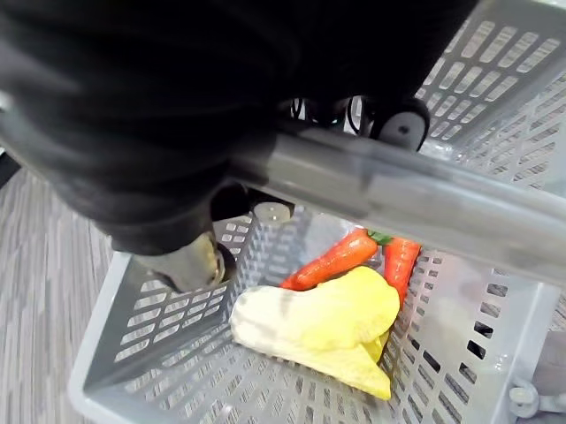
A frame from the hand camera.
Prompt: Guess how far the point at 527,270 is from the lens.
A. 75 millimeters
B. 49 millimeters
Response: A.

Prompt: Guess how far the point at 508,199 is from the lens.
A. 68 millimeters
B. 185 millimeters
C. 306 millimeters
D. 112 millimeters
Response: A.

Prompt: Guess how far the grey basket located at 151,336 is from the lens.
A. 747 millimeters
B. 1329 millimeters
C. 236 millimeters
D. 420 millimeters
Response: C.

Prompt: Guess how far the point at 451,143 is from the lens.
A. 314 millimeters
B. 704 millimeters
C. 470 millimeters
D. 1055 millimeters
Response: A.

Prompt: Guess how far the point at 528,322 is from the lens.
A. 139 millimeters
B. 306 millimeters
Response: A.

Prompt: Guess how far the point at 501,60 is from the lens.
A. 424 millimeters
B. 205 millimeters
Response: B.

